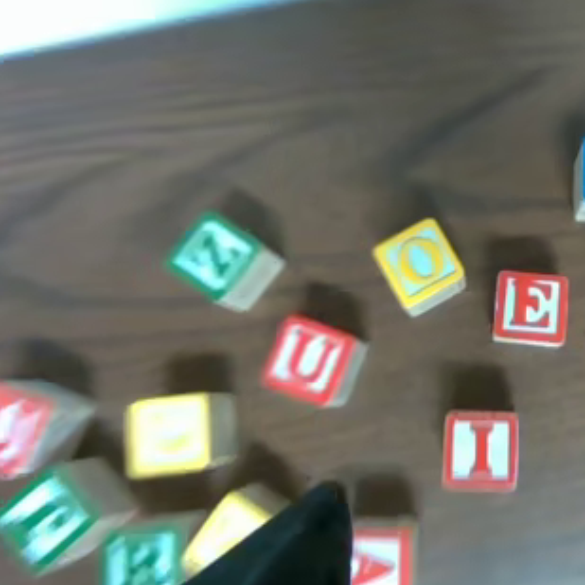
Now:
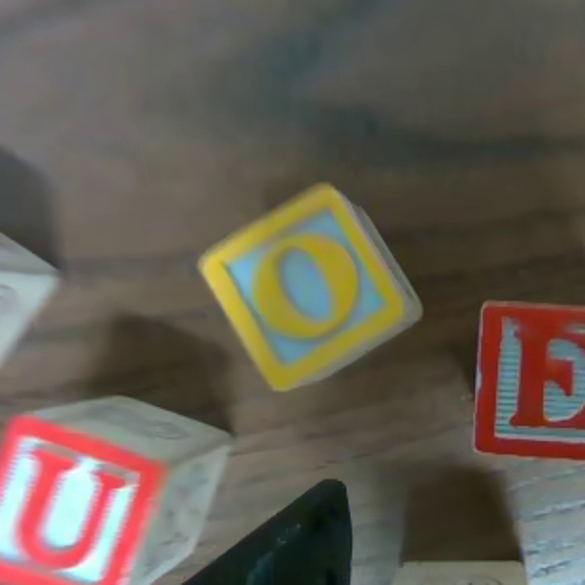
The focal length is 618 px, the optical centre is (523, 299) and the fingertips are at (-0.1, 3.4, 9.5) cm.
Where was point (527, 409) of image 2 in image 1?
[518, 317]
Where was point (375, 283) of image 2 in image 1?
[450, 261]
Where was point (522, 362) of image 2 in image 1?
[516, 297]
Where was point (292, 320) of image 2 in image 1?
[414, 275]
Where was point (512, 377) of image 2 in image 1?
[511, 304]
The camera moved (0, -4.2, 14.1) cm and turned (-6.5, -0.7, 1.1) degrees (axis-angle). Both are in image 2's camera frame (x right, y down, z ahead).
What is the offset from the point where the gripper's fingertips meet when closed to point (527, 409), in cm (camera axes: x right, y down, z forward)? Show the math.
Match in image 1: (518, 317)
Lens distortion: small
Corrected for the turn = (518, 317) rotated by (6.5, 0.7, -1.1) degrees = (525, 247)
Shift in y = 247 - 409 = -162 px
Pixels from centre = 247 - 299 = -52 px
Depth = (focal length * move down - pixels from centre * move ahead) / shift = (618 * (-4.2) - (-52) * 14.1) / (-162) = (-2595.6 - (-733.2)) / (-162) = -1862.4 / (-162) = 11.5 cm
Right of the camera = (x - centre x) * depth / focal length = (527 - 523) * 11.5 / 618 = 0.1 cm
Down from the camera = (y - centre y) * depth / focal length = (409 - 299) * 11.5 / 618 = 2.0 cm
Offset = (right, down, depth) - fingertips = (0.1, 2.0, 11.5) - (-0.1, 3.4, 9.5) = (0.2, -1.4, 2.0) cm
Between the fingers? no
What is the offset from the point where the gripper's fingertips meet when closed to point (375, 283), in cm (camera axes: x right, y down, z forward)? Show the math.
Match in image 1: (450, 261)
Lens distortion: small
Corrected for the turn = (450, 261) rotated by (6.5, 0.7, -1.1) degrees = (455, 191)
Shift in y = 191 - 283 = -92 px
Pixels from centre = 191 - 299 = -108 px
Depth = (focal length * move down - pixels from centre * move ahead) / shift = (618 * (-4.2) - (-108) * 14.1) / (-92) = (-2595.6 - (-1522.8)) / (-92) = -1072.8 / (-92) = 11.7 cm
Right of the camera = (x - centre x) * depth / focal length = (375 - 523) * 11.7 / 618 = -2.8 cm
Down from the camera = (y - centre y) * depth / focal length = (283 - 299) * 11.7 / 618 = -0.3 cm
Offset = (right, down, depth) - fingertips = (-2.8, -0.3, 11.7) - (-0.1, 3.4, 9.5) = (-2.7, -3.7, 2.2) cm
Between the fingers? no
